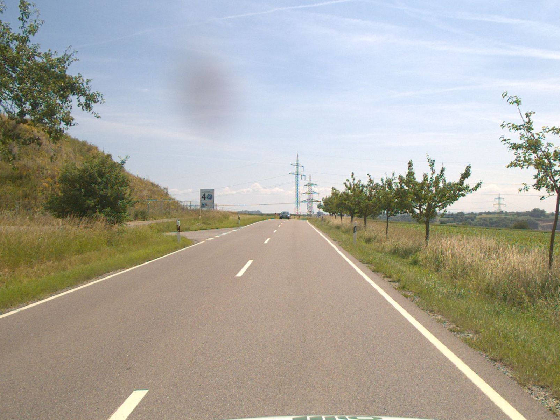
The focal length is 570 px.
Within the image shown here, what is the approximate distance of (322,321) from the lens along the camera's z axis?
778 cm

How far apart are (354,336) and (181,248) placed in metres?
16.8

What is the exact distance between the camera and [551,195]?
12.7 meters

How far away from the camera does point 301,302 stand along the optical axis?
30.9 feet

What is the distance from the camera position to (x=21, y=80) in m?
12.8

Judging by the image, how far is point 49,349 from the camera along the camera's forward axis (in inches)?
254

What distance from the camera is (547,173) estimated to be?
41.3 feet

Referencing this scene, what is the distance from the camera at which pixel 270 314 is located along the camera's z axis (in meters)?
8.25

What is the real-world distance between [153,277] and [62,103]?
4468 mm

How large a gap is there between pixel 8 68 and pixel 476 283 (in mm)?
11831

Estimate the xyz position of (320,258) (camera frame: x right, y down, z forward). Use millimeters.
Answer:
(1305, 1490, 18039)

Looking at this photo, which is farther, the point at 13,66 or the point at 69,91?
the point at 69,91

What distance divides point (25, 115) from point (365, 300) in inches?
331

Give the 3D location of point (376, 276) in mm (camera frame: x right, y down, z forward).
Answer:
(2331, 1521, 13507)

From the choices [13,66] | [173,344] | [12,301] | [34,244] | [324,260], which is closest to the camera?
[173,344]

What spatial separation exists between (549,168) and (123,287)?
942cm

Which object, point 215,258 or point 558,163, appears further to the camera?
point 215,258

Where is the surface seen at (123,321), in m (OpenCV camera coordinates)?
(-2.15, 1.47, 7.92)

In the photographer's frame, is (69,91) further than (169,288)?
Yes

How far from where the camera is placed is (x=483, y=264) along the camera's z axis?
50.3 feet

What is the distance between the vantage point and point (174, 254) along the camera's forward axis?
19.6m

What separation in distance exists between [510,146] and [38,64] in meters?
10.7

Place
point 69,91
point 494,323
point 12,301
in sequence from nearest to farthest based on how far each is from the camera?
point 494,323 < point 12,301 < point 69,91
